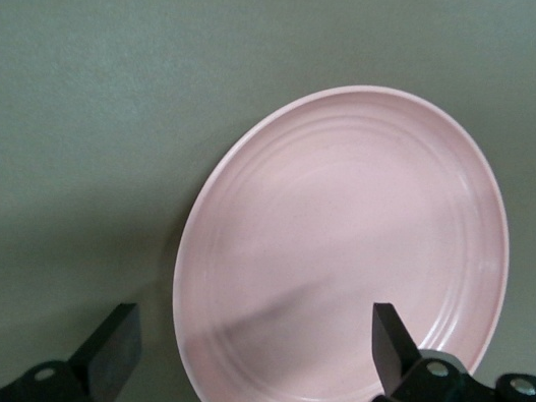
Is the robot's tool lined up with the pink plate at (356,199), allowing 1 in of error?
Nope.
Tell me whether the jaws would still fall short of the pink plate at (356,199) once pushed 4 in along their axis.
Nope.
